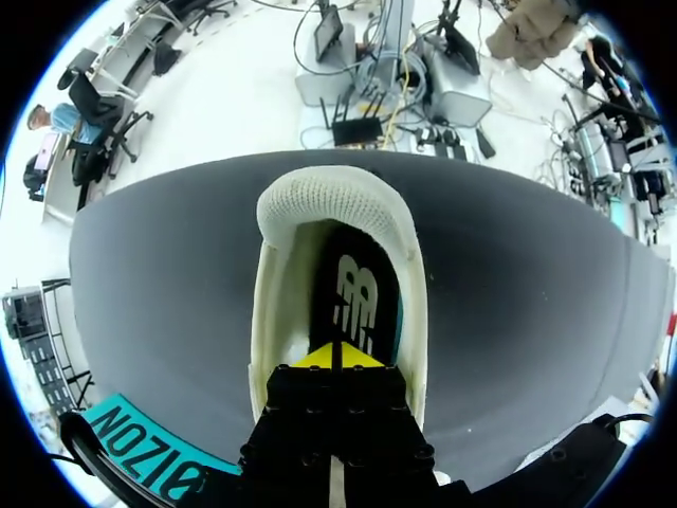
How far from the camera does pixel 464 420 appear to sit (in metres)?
0.162

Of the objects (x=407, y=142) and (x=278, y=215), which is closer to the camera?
(x=278, y=215)

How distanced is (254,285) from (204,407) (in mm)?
184

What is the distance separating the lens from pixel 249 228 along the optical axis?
177mm

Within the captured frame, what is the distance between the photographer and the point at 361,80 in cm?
64.9

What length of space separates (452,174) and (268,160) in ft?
0.518

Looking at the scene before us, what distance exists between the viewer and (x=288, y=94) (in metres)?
0.929

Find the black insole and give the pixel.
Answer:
(355,295)

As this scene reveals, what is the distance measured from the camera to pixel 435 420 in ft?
0.542

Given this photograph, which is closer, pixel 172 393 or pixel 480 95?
pixel 172 393

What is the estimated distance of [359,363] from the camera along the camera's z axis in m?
0.089

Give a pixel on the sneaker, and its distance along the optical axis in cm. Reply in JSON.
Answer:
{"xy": [333, 201], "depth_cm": 7.6}

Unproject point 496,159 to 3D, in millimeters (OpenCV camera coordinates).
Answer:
(800, -511, 844)

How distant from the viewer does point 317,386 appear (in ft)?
0.236

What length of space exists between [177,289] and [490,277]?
0.980 feet

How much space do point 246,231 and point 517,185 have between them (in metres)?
0.254

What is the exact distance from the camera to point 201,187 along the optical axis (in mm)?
182

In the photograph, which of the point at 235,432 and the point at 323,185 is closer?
the point at 323,185

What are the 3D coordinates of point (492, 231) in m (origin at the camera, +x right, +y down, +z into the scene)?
(0.131, -0.024, 0.158)
